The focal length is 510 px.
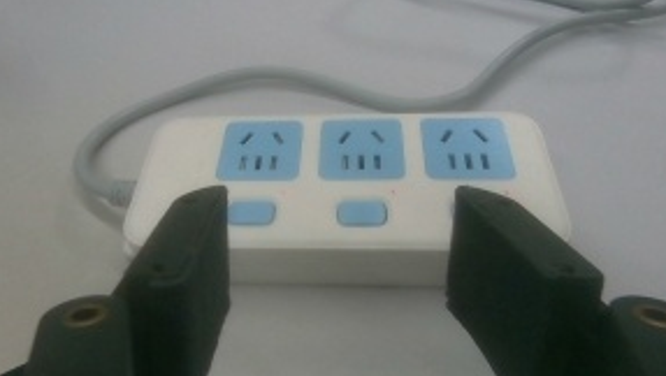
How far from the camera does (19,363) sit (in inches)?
7.30

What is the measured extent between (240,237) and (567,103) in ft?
0.610

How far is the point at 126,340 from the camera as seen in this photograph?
6.1 cm

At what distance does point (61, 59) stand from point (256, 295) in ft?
0.720

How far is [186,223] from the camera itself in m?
0.086

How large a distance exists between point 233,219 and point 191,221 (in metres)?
0.101

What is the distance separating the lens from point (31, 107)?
281 mm

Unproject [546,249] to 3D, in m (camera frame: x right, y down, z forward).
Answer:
(0.033, 0.010, 0.080)

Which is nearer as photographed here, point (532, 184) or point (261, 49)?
point (532, 184)

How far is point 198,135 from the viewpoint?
0.219m

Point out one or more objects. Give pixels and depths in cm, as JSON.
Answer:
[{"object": "strip", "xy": [316, 158], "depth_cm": 20.8}]

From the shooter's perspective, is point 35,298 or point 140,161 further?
point 140,161

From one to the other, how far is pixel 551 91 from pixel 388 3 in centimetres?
12.1

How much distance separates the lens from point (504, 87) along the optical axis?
0.909 ft

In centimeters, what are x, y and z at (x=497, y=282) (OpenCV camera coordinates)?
(2.7, 1.6, 8.6)

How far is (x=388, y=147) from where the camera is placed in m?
0.210

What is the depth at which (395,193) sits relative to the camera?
0.640ft

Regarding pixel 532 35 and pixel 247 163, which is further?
pixel 532 35
